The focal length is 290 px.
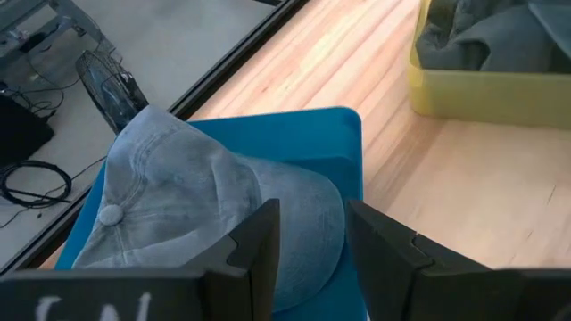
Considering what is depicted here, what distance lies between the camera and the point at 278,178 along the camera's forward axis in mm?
255

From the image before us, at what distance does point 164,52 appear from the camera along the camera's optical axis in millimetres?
2272

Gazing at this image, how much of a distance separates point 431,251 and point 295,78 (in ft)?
1.11

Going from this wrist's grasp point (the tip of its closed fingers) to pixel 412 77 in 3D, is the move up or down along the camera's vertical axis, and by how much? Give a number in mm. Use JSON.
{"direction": "up", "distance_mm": 97}

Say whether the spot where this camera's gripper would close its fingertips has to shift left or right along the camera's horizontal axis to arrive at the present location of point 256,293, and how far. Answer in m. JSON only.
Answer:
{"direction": "left", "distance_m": 0.017}

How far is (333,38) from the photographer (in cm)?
39.6

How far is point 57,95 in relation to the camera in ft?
6.95

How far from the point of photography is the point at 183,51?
7.272ft

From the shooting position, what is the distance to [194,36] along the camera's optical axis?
2292mm

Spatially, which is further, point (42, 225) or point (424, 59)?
point (42, 225)

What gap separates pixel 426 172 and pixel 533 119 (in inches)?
3.90

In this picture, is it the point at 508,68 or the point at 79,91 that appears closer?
the point at 508,68

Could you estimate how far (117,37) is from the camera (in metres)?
2.58

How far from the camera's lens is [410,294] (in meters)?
0.06

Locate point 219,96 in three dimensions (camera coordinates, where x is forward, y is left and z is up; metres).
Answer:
(0.396, 0.093, 0.092)

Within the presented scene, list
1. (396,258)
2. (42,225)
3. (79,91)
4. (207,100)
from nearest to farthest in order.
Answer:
1. (396,258)
2. (207,100)
3. (42,225)
4. (79,91)

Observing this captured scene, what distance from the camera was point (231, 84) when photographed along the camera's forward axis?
403 millimetres

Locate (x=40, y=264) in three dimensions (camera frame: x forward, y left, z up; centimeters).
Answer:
(33.0, 28.6, -11.6)

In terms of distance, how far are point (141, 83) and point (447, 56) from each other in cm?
229.8

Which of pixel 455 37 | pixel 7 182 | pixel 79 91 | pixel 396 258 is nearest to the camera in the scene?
pixel 396 258

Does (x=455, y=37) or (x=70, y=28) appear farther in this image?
(x=70, y=28)

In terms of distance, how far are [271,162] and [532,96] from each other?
8.72 inches

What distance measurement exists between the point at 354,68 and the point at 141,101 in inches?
44.64

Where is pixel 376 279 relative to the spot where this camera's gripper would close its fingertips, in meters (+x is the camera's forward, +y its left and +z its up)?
(-0.032, -0.014, -0.012)

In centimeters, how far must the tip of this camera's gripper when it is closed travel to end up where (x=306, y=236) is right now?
13.0

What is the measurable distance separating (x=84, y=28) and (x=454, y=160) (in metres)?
2.96

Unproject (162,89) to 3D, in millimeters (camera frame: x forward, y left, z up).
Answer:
(2026, 882, 524)
